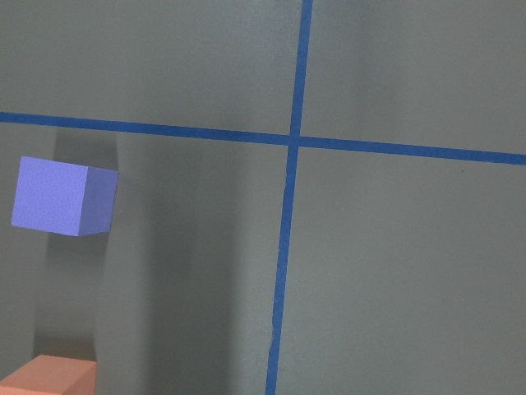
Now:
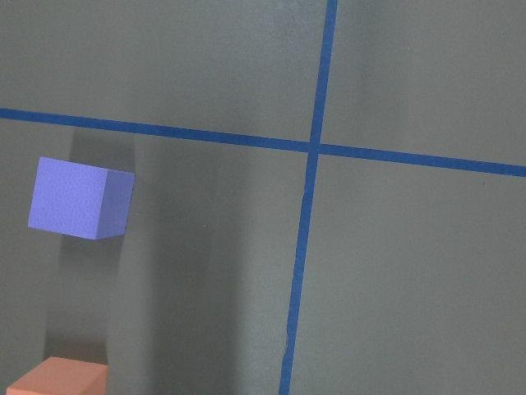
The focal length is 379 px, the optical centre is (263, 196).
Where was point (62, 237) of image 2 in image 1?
[49, 236]
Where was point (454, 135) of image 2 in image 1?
[432, 124]
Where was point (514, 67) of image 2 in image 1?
[490, 55]
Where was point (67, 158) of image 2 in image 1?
[50, 157]
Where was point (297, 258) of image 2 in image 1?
[280, 251]
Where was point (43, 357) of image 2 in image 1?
[32, 355]
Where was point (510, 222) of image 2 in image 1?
[490, 209]
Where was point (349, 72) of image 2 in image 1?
[327, 65]
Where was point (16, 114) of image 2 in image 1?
out of view
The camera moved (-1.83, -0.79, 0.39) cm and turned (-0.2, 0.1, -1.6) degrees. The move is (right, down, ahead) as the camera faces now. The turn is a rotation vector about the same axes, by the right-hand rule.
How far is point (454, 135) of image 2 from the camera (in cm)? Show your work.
In image 1: (432, 124)
Lens distortion: small
With the camera's turn undone = (432, 124) rotated by (0.2, -0.1, 1.6) degrees = (433, 127)
Parallax in x = 433 - 454 = -21 px
Pixels from centre = 433 - 263 = 170 px
Depth = (focal length · move right - pixels from centre · move ahead) / parallax = (379 · (-1.83) - 170 · 0.39) / (-21) = (-693.57 - 66.3) / (-21) = -759.87 / (-21) = 36.2 cm
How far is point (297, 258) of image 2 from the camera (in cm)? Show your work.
In image 1: (280, 251)
Lens distortion: small
With the camera's turn undone = (280, 251) rotated by (0.2, -0.1, 1.6) degrees = (278, 250)
Parallax in x = 278 - 297 = -19 px
Pixels from centre = 278 - 263 = 15 px
Depth = (focal length · move right - pixels from centre · move ahead) / parallax = (379 · (-1.83) - 15 · 0.39) / (-19) = (-693.57 - 5.85) / (-19) = -699.42 / (-19) = 36.8 cm
